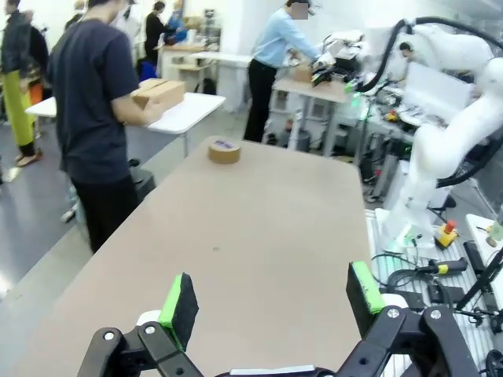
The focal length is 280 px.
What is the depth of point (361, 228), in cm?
73.4
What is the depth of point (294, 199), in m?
0.811
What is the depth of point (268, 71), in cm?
198.9
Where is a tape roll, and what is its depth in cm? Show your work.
Location: (224, 151)
Edges: (208, 151), (240, 151)
Size in pixels = 240 - 208 = 32 px
Physical size ~ 10.3 cm
Distance from the camera = focal length * physical size / size in pixels = 280 * 10.3 / 32 = 90.1 cm
